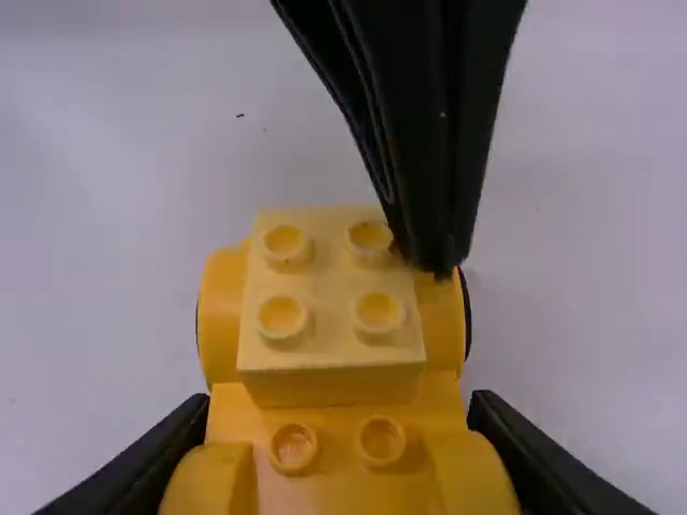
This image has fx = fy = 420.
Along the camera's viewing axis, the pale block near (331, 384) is 7.3 cm out.
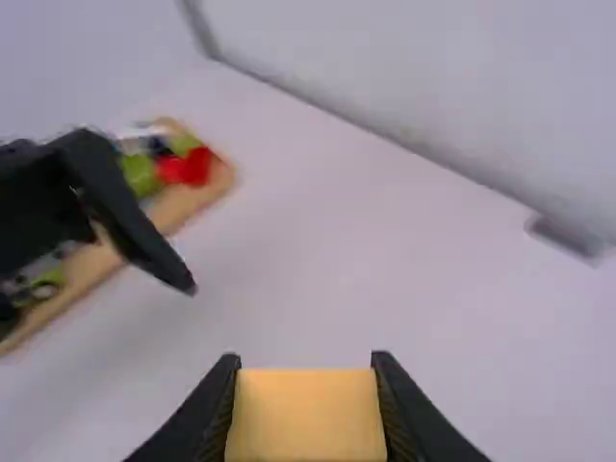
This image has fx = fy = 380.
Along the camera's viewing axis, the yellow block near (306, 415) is 7.9 cm out.
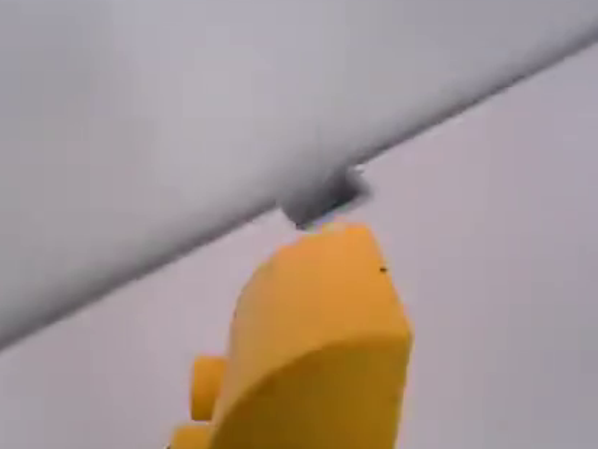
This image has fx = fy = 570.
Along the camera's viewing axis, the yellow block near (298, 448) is 5.8 cm out.
